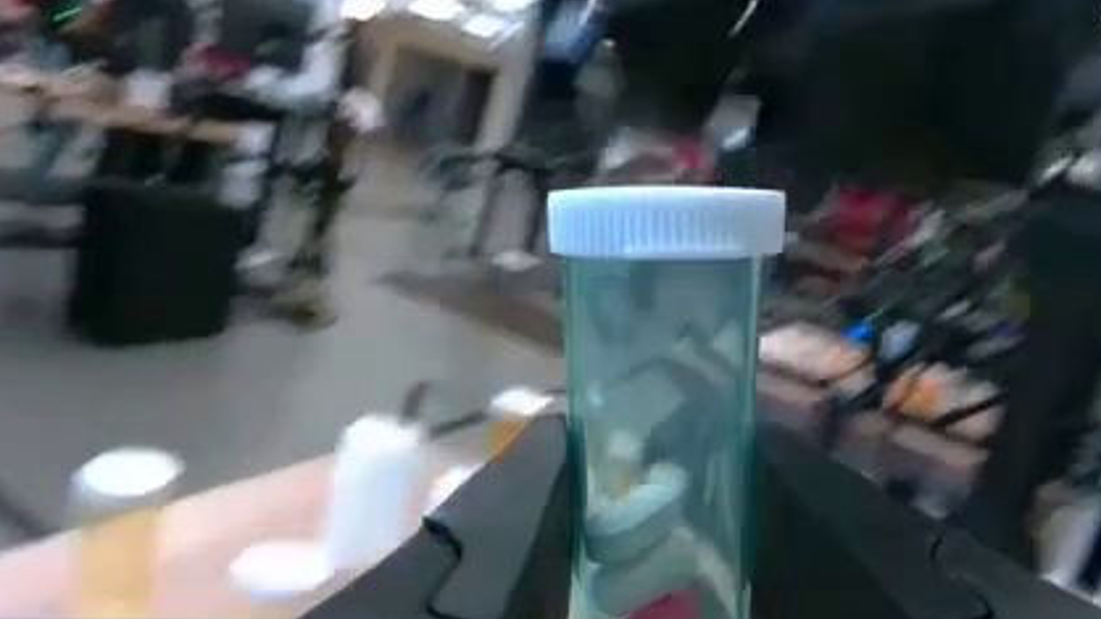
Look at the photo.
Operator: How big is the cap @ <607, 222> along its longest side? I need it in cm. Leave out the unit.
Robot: 2.5
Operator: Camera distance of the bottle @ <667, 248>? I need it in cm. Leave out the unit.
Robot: 8.9
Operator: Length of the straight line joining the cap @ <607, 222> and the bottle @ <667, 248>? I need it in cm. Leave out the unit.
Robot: 0.7
